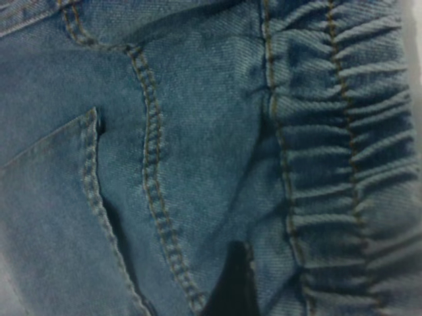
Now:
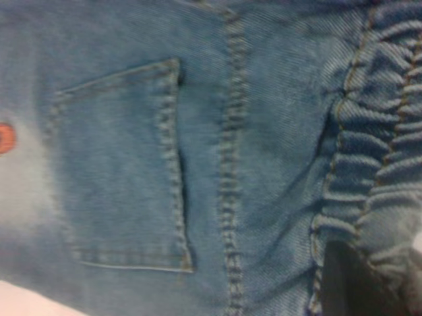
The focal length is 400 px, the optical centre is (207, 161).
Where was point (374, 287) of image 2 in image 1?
on the gripper
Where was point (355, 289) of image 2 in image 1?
on the gripper
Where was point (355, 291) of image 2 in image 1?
on the gripper
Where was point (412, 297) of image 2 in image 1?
on the gripper
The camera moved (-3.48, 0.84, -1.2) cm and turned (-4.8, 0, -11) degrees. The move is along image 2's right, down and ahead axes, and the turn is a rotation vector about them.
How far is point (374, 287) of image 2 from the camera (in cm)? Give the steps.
In image 1: it moves with the camera, so can't triangulate
Depth by eye ≈ 9.7 cm
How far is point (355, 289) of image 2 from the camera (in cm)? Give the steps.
In image 1: it moves with the camera, so can't triangulate
Depth by eye ≈ 9.6 cm
